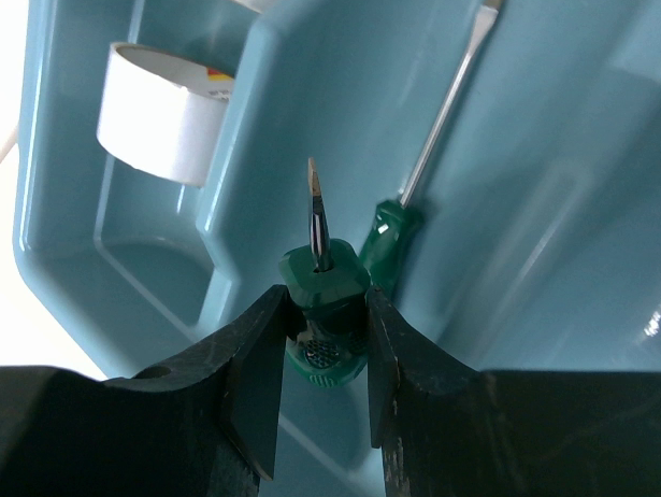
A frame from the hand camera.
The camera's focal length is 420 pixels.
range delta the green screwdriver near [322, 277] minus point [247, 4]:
-97 mm
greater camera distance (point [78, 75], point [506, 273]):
point [78, 75]
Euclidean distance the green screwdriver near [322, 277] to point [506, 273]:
91 mm
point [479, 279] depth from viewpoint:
189 mm
